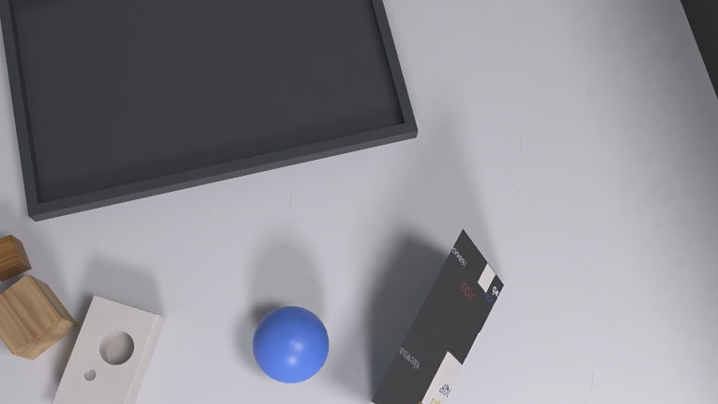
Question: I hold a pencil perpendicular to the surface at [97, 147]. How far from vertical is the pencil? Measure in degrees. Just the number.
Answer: 0

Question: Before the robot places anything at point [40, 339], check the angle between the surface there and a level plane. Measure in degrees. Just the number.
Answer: 90

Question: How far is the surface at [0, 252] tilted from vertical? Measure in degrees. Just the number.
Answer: 90

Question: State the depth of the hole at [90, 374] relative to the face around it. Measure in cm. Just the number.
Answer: 0.5

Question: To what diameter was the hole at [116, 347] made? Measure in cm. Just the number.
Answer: 2.3

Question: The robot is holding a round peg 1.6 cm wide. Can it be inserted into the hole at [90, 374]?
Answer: no

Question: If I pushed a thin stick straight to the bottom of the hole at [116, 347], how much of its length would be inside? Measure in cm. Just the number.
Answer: 1.7

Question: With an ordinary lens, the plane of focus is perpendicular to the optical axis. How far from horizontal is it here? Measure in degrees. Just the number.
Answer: 17

